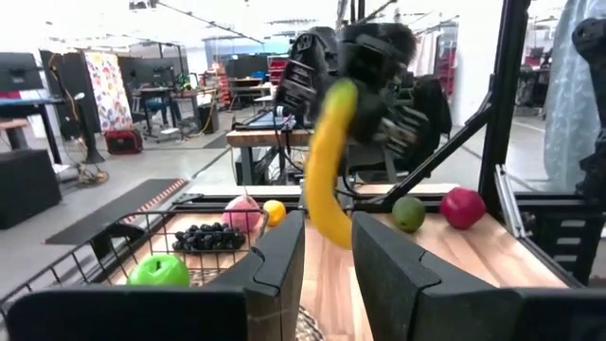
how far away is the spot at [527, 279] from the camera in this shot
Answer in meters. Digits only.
0.48
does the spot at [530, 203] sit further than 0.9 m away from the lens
No
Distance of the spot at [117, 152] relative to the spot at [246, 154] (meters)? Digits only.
3.51
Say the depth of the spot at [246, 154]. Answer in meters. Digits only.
1.83
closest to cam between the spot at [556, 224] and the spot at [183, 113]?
spot at [556, 224]
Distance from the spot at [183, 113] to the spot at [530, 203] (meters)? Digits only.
5.30
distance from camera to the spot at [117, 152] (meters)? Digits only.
4.41
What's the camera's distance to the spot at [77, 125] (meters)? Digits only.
3.70
